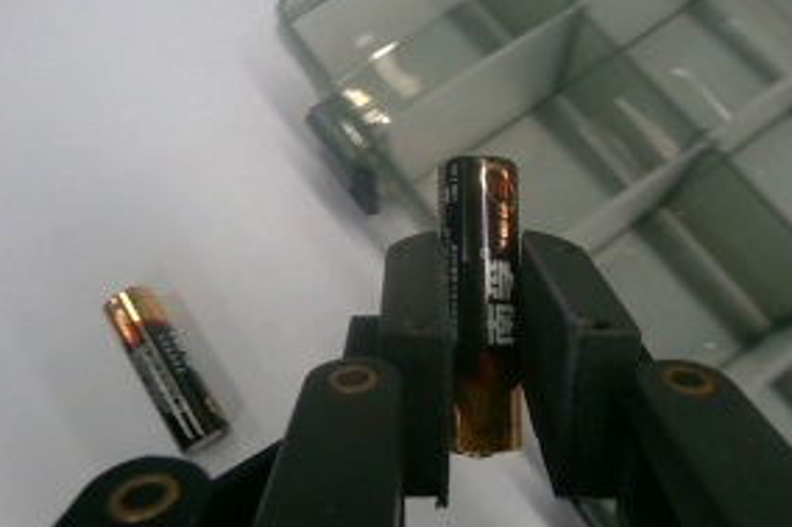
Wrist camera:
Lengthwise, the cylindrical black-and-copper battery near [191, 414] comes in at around 5 cm.
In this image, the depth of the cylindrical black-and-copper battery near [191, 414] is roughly 16 cm.
